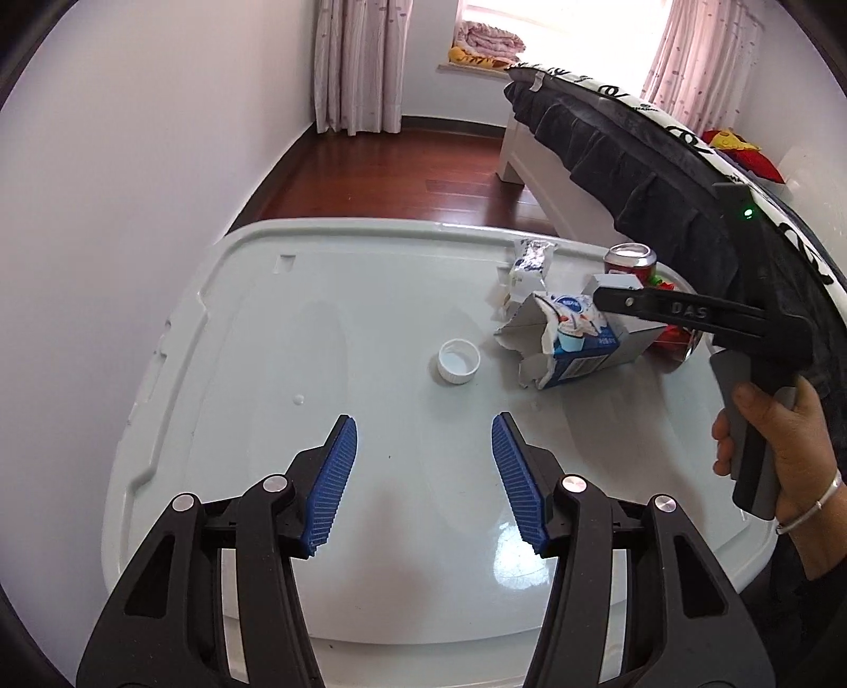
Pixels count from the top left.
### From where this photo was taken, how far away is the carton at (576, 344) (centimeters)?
Somewhere near 22 cm.

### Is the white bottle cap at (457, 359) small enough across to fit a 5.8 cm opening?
Yep.

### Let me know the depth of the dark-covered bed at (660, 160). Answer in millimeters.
That's 410 mm.

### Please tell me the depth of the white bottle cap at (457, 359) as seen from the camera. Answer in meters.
Its depth is about 0.26 m.

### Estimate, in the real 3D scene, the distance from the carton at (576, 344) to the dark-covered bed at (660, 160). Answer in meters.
Looks like 0.50 m.

